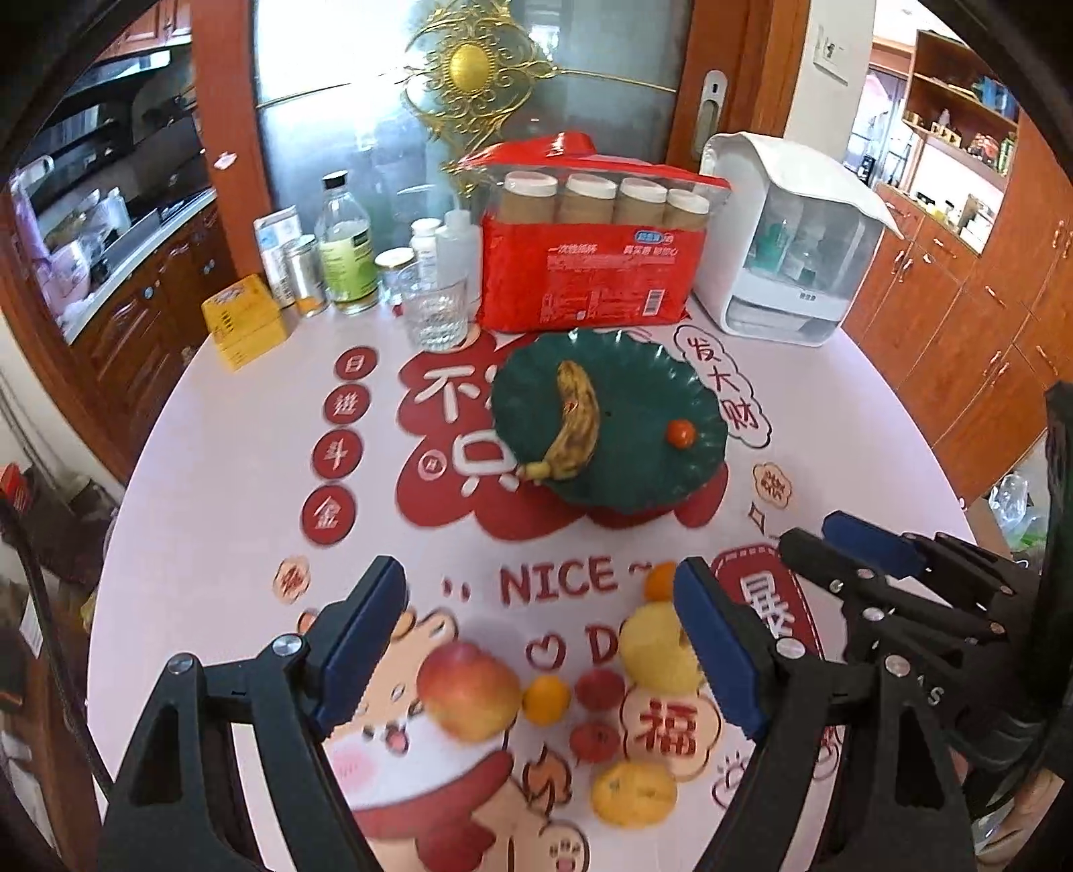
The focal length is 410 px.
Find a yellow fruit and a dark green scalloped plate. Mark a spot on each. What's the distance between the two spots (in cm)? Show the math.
Yellow fruit: at (631, 794), depth ≈ 17.7 cm
Dark green scalloped plate: at (635, 473), depth ≈ 37.0 cm
Offset in the image plane ≈ 18.6 cm
Depth offset = 37.0 - 17.7 = 19.3 cm
Straight-line distance = sqrt(offset in the image plane^2 + depth offset^2) = sqrt(18.6^2 + 19.3^2) = 26.8 cm
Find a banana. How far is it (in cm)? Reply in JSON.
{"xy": [571, 449], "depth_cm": 34.1}
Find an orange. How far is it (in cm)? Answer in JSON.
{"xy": [661, 576], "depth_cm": 28.7}
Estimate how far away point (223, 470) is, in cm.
34.4
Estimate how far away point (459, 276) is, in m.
0.431
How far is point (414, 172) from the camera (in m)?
0.468
